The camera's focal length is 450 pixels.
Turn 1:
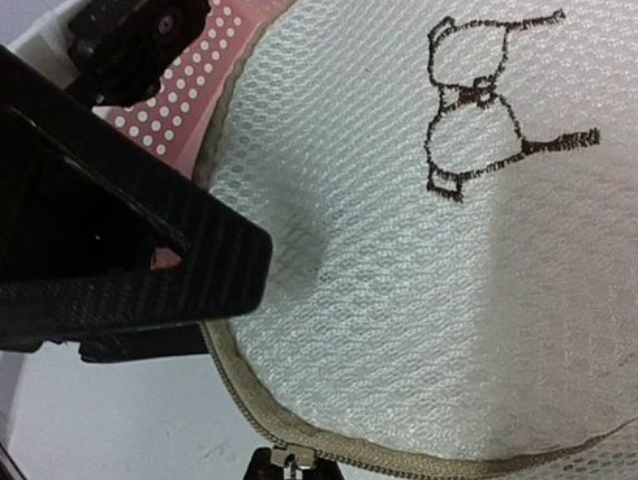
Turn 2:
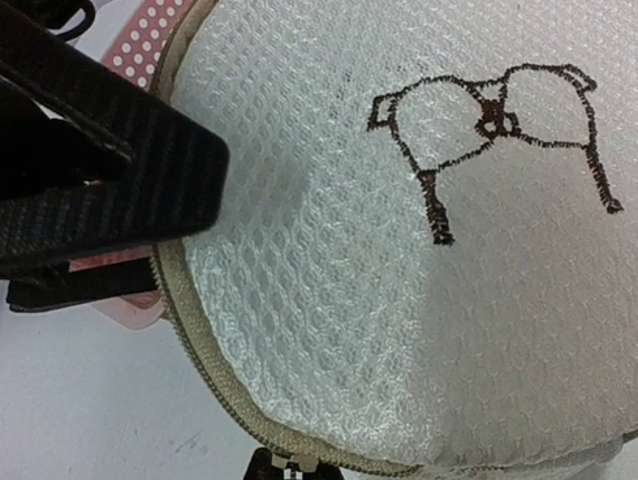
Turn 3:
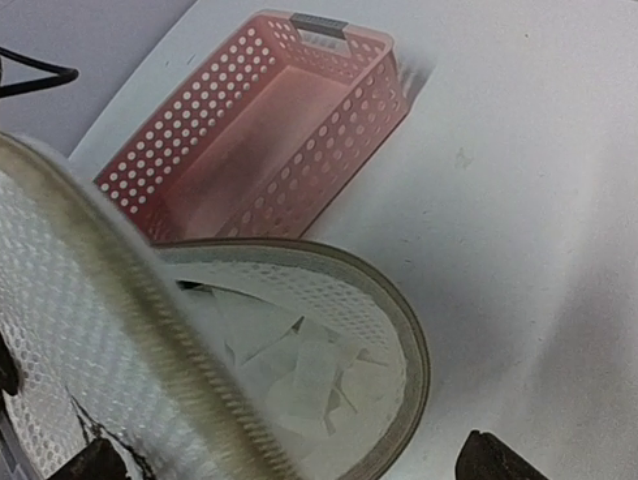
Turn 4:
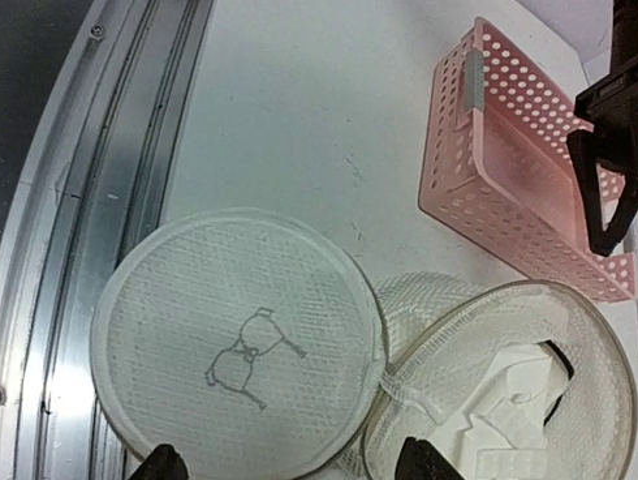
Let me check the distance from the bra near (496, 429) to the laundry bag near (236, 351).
They're about 0.167 m apart.

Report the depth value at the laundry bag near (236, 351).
0.244 m from the camera.

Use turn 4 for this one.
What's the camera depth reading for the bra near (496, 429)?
It's about 0.247 m away.

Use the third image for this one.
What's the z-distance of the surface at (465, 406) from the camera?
It's roughly 0.269 m from the lens.

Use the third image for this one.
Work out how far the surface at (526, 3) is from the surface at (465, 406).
I'd say 0.420 m.

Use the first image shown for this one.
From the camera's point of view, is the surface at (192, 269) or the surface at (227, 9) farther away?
My answer is the surface at (227, 9).

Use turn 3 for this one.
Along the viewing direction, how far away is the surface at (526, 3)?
It's about 0.415 m away.

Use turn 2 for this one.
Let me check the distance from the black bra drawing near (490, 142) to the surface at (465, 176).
About 0.010 m apart.

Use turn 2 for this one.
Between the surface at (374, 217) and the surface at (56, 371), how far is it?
Best guess: 0.342 m.

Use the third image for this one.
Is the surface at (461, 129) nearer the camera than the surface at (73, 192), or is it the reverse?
It's the surface at (73, 192).

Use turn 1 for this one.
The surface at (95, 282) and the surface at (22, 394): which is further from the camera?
The surface at (22, 394) is the more distant one.

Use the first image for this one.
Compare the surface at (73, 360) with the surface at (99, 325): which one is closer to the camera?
Looks like the surface at (99, 325).

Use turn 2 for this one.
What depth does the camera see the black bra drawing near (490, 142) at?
It's 0.090 m away.

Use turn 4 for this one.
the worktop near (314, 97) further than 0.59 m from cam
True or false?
False.

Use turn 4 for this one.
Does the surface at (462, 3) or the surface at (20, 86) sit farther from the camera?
The surface at (462, 3), I'd say.

